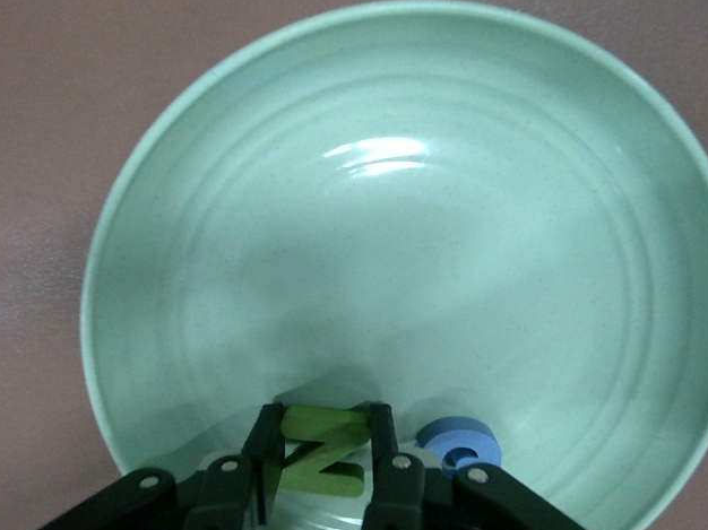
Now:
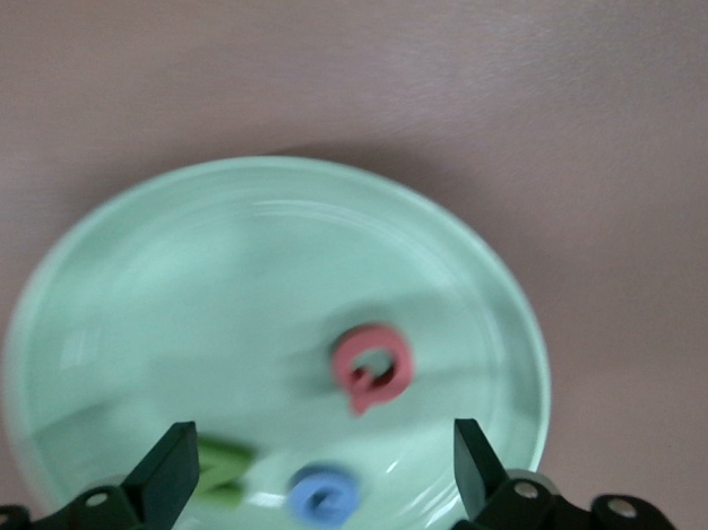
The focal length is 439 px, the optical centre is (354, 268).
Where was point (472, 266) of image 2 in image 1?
[613, 117]
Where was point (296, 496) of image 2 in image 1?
hidden
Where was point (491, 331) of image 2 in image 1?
[640, 206]
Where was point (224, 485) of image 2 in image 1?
[335, 467]
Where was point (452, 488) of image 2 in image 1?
[618, 423]
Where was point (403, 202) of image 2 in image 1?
[525, 43]
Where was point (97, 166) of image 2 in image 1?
[149, 94]
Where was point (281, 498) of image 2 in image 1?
hidden
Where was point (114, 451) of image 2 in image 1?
[206, 440]
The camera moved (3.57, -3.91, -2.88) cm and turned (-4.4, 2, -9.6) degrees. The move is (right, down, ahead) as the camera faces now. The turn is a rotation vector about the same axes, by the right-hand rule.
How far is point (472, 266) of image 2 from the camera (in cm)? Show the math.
In image 1: (613, 117)
Lens distortion: small
Corrected for the turn = (613, 117) rotated by (4.4, -2, 9.6) degrees = (623, 127)
Parallax in x = 623 - 472 = 151 px
Pixels from centre = 623 - 354 = 269 px
Depth = (focal length * move right - pixels from centre * move ahead) / parallax = (439 * 3.57 - 269 * (-2.88)) / 151 = (1567.23 - (-774.72)) / 151 = 2341.95 / 151 = 15.5 cm
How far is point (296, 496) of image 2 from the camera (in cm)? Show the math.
In image 1: hidden, so can't triangulate
Depth by eye ~ 19.4 cm
